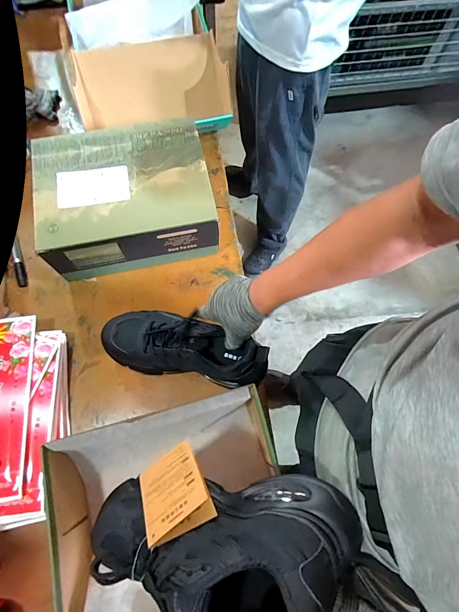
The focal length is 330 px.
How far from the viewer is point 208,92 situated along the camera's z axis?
839mm

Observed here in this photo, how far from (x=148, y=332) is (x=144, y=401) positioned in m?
0.142

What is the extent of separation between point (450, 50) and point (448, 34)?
0.097 m

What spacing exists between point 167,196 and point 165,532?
0.526 m

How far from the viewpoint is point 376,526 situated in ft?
1.021

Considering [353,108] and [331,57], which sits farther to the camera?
[353,108]

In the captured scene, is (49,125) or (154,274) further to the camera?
(49,125)

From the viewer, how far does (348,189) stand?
1.741m

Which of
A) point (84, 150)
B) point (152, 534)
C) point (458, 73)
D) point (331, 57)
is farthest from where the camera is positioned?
point (458, 73)

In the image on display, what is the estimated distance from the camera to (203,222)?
0.606 m

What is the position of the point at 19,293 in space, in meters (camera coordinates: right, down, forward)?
(-0.429, -0.025, 0.681)

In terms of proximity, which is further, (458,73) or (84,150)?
(458,73)

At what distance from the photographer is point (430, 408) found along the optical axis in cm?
27.3

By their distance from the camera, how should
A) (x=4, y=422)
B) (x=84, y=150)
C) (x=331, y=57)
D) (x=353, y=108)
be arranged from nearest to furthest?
(x=4, y=422), (x=84, y=150), (x=331, y=57), (x=353, y=108)

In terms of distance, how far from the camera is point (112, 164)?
0.647 meters

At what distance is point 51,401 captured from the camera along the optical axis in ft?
1.887

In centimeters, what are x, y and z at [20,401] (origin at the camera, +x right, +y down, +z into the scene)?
(-34.9, 15.9, 55.7)

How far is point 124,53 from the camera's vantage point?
774 millimetres

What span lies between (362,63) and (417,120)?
0.587 m

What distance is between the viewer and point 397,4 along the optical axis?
126.8cm

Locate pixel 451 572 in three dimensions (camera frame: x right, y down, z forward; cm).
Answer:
(15.4, 18.6, 23.2)

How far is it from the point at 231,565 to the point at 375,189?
6.134 ft

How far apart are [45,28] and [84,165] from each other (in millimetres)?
752
